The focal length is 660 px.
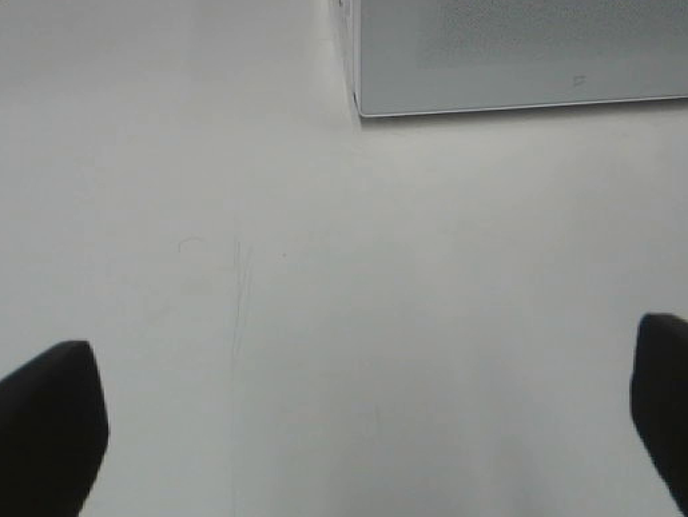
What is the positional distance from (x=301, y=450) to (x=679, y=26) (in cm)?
40.2

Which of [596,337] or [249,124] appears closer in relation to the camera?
[596,337]

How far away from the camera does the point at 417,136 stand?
525mm

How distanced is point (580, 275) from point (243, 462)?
244 mm

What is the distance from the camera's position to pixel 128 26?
0.625 m

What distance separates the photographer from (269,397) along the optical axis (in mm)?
392

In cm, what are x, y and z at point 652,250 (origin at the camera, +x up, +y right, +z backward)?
(0.6, 21.3, -45.1)

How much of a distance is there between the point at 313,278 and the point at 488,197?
0.481ft

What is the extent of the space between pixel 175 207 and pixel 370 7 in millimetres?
199

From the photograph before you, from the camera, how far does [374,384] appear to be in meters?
0.396

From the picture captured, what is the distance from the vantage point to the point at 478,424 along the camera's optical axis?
37.9 cm

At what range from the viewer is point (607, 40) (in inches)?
18.87

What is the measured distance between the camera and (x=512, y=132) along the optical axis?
52.6 centimetres

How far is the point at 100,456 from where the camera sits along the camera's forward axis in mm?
126

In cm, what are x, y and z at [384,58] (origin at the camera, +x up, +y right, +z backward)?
(14.5, 2.9, -46.9)

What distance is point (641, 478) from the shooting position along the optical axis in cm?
35.9

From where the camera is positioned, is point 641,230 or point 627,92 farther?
point 627,92

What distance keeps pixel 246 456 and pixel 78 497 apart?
0.265 metres

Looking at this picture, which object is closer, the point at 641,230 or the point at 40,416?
the point at 40,416

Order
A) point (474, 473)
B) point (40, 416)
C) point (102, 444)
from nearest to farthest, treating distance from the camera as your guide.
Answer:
1. point (40, 416)
2. point (102, 444)
3. point (474, 473)

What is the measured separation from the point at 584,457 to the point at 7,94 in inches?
20.55

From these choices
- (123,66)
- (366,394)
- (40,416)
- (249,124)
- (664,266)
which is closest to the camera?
(40,416)

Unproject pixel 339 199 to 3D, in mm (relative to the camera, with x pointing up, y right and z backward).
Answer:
(43, -3, -485)
